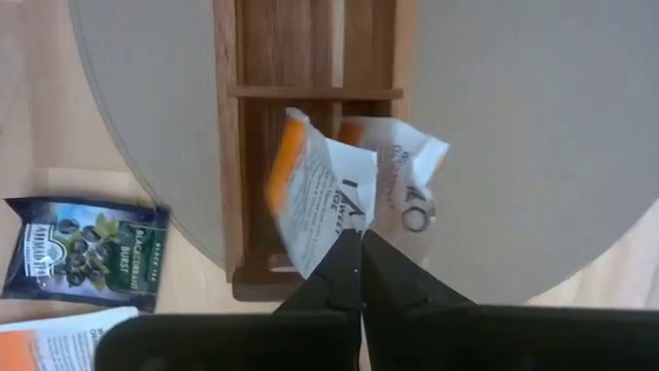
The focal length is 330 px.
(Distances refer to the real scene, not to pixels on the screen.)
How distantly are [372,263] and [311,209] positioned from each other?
0.155 ft

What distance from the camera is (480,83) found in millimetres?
193

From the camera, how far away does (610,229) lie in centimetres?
22.4

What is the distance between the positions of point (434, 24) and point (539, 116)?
0.086 meters

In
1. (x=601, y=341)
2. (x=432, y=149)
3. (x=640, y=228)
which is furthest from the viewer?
(x=640, y=228)

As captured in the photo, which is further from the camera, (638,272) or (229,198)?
(638,272)

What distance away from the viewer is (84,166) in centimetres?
17.8

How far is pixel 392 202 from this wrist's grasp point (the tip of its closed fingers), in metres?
0.025

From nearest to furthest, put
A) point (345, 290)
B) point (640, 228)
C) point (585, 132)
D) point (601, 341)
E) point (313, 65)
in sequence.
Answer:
point (601, 341)
point (345, 290)
point (313, 65)
point (585, 132)
point (640, 228)

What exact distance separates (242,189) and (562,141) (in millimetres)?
196

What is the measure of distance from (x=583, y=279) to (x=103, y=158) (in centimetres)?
31.3

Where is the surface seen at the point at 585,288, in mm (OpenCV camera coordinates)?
(181, 70, 233)

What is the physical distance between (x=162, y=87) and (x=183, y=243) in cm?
8.7

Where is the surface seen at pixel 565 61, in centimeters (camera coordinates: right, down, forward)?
(14.2, -7.5, 19.7)

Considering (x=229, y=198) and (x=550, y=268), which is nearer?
(x=229, y=198)

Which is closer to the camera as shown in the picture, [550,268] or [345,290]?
[345,290]

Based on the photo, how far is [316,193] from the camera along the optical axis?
0.400 feet

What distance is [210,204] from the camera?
18.9cm

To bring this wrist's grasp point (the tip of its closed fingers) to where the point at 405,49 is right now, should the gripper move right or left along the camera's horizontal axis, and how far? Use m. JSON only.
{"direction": "right", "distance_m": 0.022}

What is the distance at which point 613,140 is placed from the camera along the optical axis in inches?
8.30

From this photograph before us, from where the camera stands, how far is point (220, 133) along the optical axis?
0.135m

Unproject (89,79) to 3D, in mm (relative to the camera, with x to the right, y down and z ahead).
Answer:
(-121, -55, 170)

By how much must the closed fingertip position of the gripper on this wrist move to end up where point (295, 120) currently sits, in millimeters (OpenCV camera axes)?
(-24, -46, 28)

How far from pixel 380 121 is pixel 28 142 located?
0.180m

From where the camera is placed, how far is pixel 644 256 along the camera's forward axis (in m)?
0.233

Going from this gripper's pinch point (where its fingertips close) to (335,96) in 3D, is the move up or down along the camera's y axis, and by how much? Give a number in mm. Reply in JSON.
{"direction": "up", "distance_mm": 56}

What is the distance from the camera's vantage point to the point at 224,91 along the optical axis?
0.434ft
